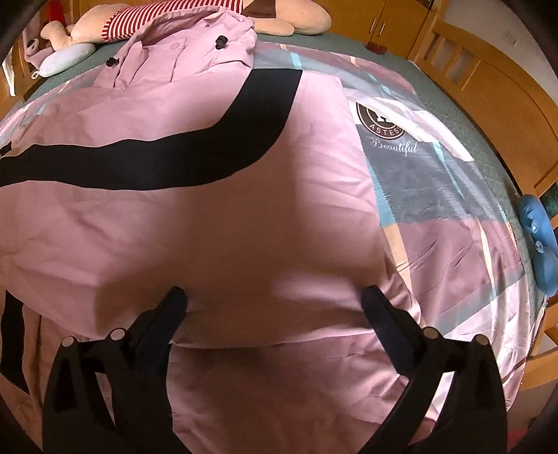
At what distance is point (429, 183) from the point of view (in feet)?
0.745

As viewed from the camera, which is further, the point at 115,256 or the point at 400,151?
the point at 400,151

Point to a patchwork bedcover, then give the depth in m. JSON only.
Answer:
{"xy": [435, 195], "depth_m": 0.219}

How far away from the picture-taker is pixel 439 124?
340 mm

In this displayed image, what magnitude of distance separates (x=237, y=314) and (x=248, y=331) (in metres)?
0.010

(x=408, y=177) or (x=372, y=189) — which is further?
(x=408, y=177)

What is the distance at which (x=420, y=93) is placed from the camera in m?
0.495

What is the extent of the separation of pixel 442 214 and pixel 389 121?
6.28 inches

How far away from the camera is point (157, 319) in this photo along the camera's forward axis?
7.2 cm

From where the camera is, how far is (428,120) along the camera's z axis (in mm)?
336

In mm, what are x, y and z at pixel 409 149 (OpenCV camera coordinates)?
(190, -111, 249)

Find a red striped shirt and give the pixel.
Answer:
[148, 19]

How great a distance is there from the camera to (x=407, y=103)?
13.88 inches

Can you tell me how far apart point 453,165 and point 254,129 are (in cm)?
35.6

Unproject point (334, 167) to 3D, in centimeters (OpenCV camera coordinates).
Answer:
(4.1, -4.3, 14.4)

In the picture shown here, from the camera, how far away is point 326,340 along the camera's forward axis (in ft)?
0.323

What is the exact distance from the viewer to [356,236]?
0.405 ft

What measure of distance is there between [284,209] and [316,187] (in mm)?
28

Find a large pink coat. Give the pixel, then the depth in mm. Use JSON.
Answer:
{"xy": [216, 227], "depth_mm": 120}

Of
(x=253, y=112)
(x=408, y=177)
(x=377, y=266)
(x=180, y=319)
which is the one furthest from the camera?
(x=408, y=177)
